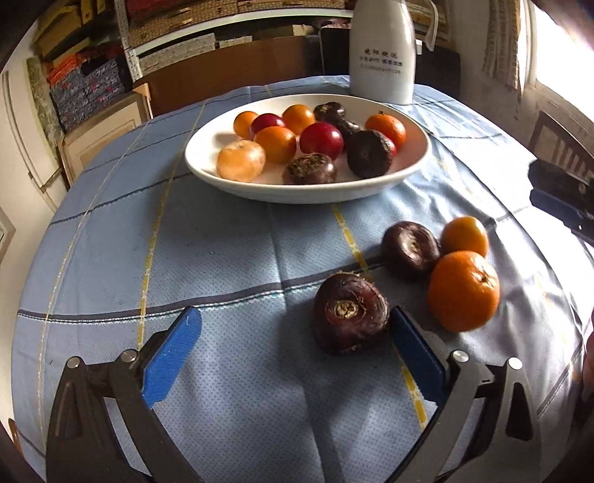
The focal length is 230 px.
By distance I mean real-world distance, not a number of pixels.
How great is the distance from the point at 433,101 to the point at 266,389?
600 mm

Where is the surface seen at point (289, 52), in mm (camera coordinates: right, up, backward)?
(-19, 947, -828)

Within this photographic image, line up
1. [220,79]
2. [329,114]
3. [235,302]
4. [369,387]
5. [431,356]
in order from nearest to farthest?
[431,356] → [369,387] → [235,302] → [329,114] → [220,79]

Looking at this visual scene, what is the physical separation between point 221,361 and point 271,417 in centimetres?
4.3

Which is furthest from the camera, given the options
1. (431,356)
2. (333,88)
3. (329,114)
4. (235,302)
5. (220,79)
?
(220,79)

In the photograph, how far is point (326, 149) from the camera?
0.18m

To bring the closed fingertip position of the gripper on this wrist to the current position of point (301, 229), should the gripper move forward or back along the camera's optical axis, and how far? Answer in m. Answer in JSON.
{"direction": "forward", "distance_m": 0.037}

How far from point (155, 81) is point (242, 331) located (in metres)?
1.24

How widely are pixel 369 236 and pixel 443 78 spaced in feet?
4.95

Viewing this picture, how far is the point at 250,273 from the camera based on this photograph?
14.8 centimetres

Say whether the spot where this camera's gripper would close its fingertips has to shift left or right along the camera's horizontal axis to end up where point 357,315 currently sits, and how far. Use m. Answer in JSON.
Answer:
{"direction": "right", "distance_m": 0.030}

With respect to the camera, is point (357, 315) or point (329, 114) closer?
point (357, 315)

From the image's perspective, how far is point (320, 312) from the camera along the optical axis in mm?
104

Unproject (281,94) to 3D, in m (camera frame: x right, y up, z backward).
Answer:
(-0.026, 0.327, -0.422)

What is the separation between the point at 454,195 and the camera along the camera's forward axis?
17.9cm

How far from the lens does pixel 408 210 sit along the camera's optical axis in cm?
17.1

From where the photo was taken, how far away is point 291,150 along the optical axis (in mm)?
192

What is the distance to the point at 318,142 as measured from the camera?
0.18 meters

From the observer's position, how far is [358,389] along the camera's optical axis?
97 millimetres

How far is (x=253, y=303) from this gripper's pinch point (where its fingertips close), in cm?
2.4

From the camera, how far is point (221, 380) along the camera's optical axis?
0.10 meters

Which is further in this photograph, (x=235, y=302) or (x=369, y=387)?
(x=235, y=302)

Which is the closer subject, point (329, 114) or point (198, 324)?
point (198, 324)

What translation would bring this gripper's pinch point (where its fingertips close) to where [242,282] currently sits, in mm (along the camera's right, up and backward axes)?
(-33, 11, -14)

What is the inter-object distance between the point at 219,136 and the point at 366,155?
0.18 m

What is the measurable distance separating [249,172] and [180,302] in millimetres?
112

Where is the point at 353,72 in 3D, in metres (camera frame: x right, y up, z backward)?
(0.123, 0.351, -0.357)
